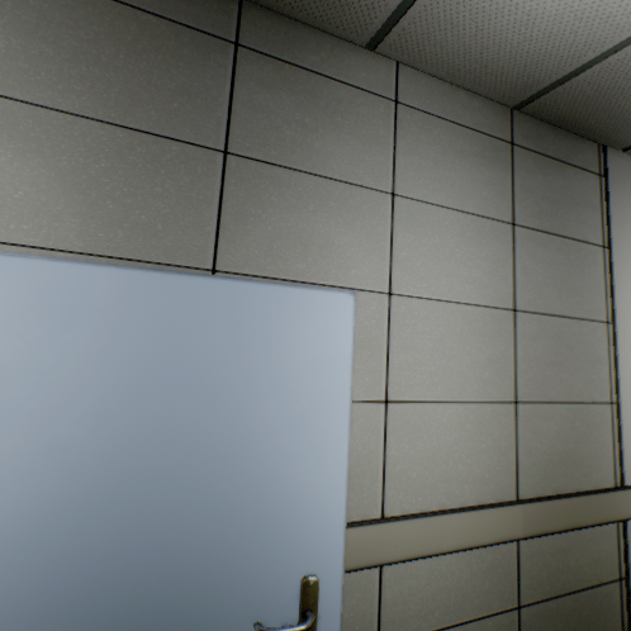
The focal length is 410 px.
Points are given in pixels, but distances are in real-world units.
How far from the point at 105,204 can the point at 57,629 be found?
1.28m

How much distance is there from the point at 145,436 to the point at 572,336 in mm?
2340

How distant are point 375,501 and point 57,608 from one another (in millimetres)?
1151

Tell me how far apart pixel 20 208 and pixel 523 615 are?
2.82m

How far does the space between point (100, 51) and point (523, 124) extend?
7.38 feet

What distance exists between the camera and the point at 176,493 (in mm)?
1303

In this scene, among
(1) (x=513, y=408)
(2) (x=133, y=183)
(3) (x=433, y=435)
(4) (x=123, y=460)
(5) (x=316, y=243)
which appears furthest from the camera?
(1) (x=513, y=408)

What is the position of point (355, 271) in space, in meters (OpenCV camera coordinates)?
(0.18, -0.20, 1.82)

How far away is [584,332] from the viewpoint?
246 cm

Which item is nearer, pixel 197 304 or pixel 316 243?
pixel 197 304

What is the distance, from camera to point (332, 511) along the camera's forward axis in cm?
147

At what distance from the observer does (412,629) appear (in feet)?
6.05

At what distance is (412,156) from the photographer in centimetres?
199

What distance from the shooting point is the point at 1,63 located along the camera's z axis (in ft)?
4.22

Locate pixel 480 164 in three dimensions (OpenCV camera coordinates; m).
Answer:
(0.91, -0.84, 2.19)

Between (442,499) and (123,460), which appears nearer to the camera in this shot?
(123,460)

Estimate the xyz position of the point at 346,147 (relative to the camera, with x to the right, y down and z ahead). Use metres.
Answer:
(0.14, -0.78, 1.83)

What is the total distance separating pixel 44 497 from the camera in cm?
119

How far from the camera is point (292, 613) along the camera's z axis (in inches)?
55.4

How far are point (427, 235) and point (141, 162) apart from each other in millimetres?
1330

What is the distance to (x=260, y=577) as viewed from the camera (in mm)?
1377

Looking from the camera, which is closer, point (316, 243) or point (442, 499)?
point (316, 243)

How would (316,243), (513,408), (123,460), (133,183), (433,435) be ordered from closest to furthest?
(123,460) < (133,183) < (316,243) < (433,435) < (513,408)
